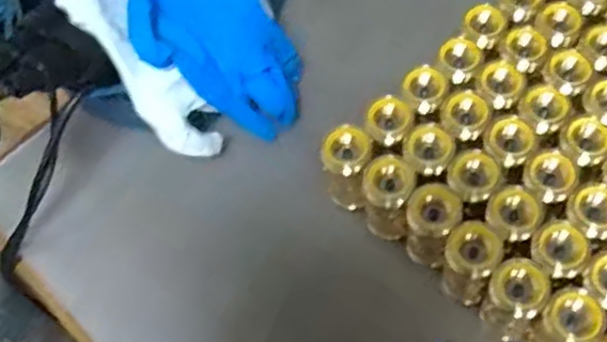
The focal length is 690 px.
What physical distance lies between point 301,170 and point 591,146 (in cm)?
19.3

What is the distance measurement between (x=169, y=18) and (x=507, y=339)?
282 mm

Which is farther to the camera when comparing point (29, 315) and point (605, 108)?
point (29, 315)

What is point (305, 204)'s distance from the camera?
0.48 meters

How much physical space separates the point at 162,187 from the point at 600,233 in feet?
0.96

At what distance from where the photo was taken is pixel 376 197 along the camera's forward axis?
16.38 inches

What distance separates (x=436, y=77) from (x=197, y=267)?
0.21 m

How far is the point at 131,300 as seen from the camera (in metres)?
0.48

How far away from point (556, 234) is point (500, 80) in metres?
0.11

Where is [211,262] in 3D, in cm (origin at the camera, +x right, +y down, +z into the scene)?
(-6.2, 6.1, 48.4)

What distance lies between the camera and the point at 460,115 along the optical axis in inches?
16.56

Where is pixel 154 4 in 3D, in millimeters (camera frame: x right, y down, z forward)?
(-86, -97, 410)

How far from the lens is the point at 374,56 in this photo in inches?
20.20

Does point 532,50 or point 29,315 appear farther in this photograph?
point 29,315

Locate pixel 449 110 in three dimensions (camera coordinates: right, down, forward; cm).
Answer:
(9.1, -3.7, 42.2)

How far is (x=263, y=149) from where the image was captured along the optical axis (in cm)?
49.3

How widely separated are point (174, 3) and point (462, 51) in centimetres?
18.2

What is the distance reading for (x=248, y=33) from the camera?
17.21 inches

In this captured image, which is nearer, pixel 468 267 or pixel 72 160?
pixel 468 267

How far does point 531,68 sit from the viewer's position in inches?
17.08

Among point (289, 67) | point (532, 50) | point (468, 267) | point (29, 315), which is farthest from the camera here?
point (29, 315)

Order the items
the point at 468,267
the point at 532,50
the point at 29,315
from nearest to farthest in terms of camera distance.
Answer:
the point at 468,267 → the point at 532,50 → the point at 29,315

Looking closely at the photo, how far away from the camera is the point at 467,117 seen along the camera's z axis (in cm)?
42.0
